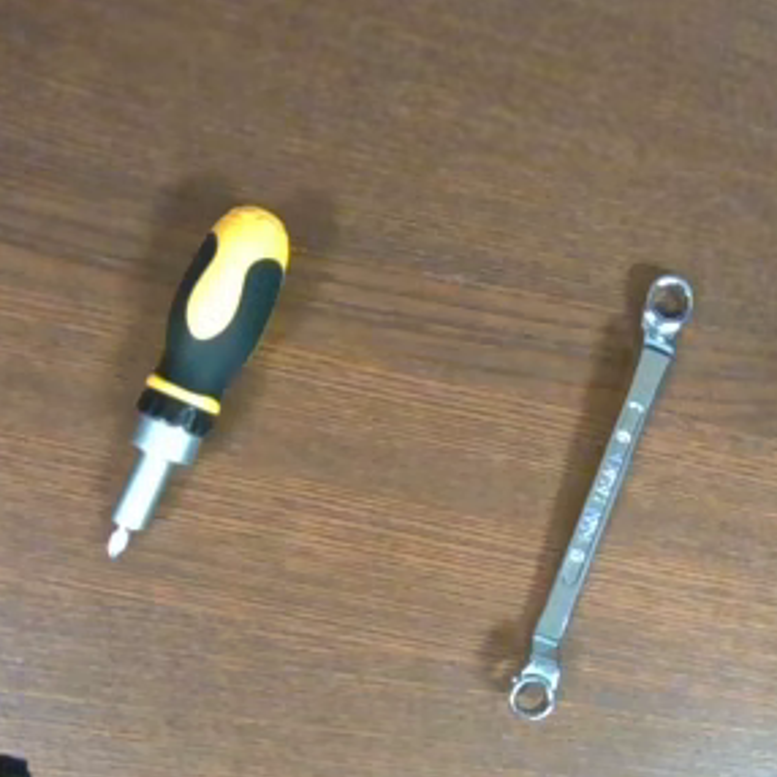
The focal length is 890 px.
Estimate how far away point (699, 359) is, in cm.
32.9
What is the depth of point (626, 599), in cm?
31.9
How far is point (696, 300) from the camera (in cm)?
33.0
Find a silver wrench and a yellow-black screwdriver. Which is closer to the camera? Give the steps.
Silver wrench: pixel (666, 311), depth ≈ 32.7 cm
Yellow-black screwdriver: pixel (232, 281), depth ≈ 27.2 cm
Comparison: 27.2 < 32.7
Closer: yellow-black screwdriver
